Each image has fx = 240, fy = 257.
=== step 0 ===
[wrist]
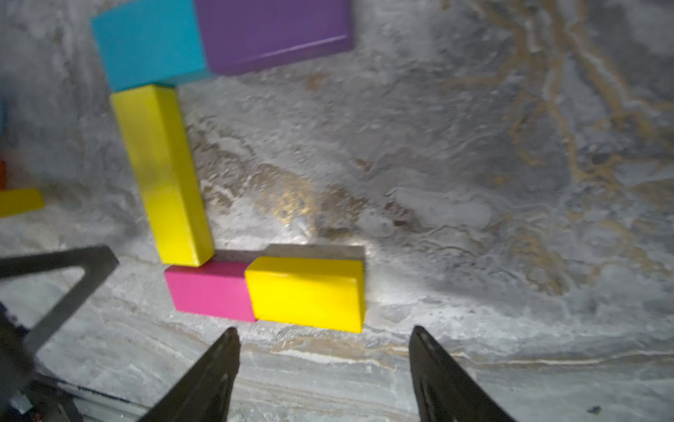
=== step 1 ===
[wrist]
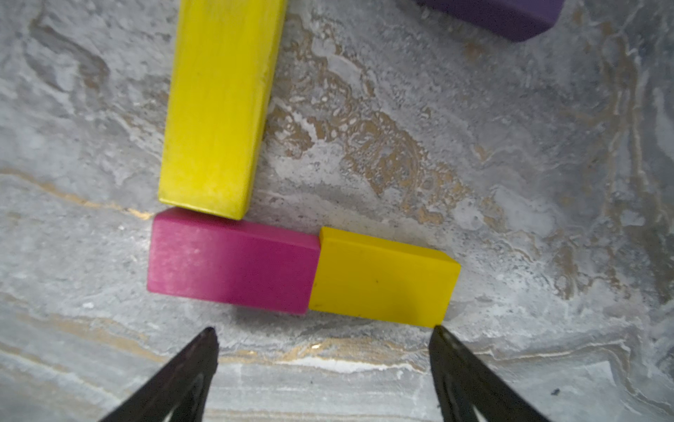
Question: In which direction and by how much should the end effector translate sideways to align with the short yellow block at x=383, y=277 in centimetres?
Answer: right by 2.3cm

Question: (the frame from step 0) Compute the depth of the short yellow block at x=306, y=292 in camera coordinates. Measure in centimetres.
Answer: 11.8cm

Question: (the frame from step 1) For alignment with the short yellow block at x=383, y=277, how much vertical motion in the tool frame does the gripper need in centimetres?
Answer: up by 1.9cm

